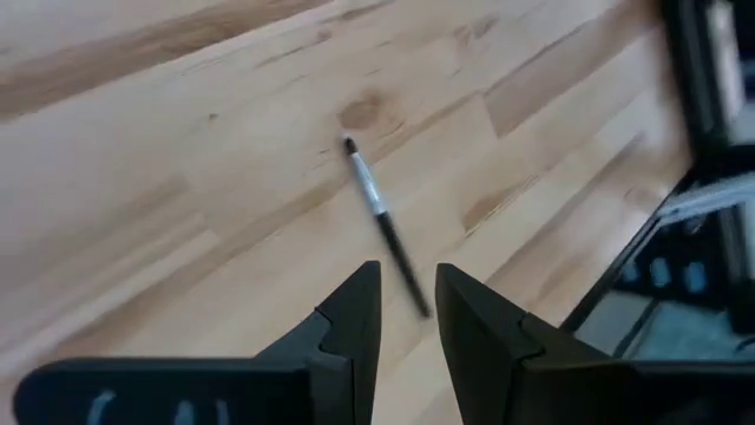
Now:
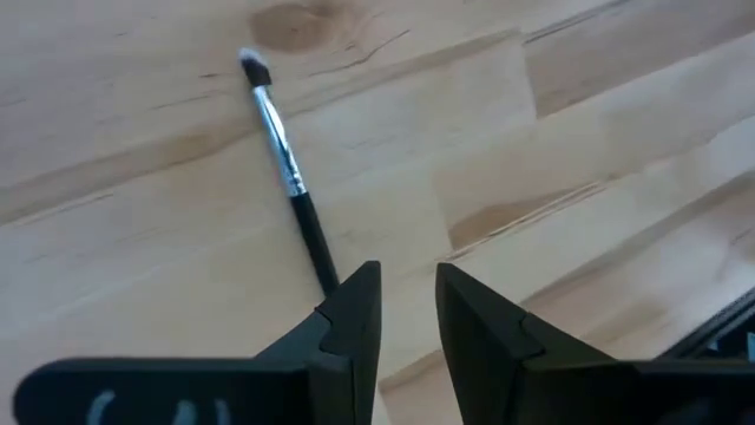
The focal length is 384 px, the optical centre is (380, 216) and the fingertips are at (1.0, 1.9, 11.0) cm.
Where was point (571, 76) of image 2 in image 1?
[512, 110]
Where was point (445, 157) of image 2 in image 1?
[452, 174]
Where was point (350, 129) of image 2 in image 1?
[401, 167]
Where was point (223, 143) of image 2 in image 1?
[336, 189]
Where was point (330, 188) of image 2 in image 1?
[396, 202]
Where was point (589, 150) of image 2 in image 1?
[530, 153]
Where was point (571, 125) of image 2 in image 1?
[518, 140]
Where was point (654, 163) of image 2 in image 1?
[569, 153]
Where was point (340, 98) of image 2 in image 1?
[393, 150]
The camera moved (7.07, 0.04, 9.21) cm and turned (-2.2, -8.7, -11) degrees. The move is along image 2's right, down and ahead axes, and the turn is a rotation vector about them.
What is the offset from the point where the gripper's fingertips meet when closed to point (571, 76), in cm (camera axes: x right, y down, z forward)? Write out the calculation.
In image 1: (512, 110)
Lens distortion: small
With the camera's turn undone = (512, 110) rotated by (2.2, 8.7, 11) degrees = (604, 121)
Parallax in y = 121 - 76 = 45 px
Pixels from centre = 121 - 216 = -95 px
Depth = (focal length · move down - pixels from centre · move ahead) / parallax = (384 · 0.04 - (-95) · 9.21) / 45 = (15.36 - (-874.95)) / 45 = 890.31 / 45 = 19.8 cm
Right of the camera ≈ 10.0 cm
Down from the camera ≈ -7.3 cm
From the fingertips = (right, down, depth) - fingertips = (10.0, -7.3, 19.8) - (1.0, 1.9, 11.0) = (9.0, -9.2, 8.8) cm
Between the fingers? no
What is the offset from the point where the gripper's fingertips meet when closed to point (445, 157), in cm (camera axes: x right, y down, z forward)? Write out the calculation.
In image 1: (452, 174)
Lens distortion: small
With the camera's turn undone = (452, 174) rotated by (2.2, 8.7, 11) degrees = (523, 178)
Parallax in x = 523 - 445 = 78 px
Pixels from centre = 523 - 380 = 143 px
Depth = (focal length · move right - pixels from centre · move ahead) / parallax = (384 · 7.07 - 143 · 9.21) / 78 = (2714.88 - 1317.03) / 78 = 1397.85 / 78 = 17.9 cm
Right of the camera = (x - centre x) · depth / focal length = (445 - 380) · 17.9 / 384 = 3.0 cm
Down from the camera = (y - centre y) · depth / focal length = (157 - 216) · 17.9 / 384 = -2.8 cm
From the fingertips = (right, down, depth) - fingertips = (3.0, -2.8, 17.9) - (1.0, 1.9, 11.0) = (2.0, -4.7, 6.9) cm
Between the fingers? no
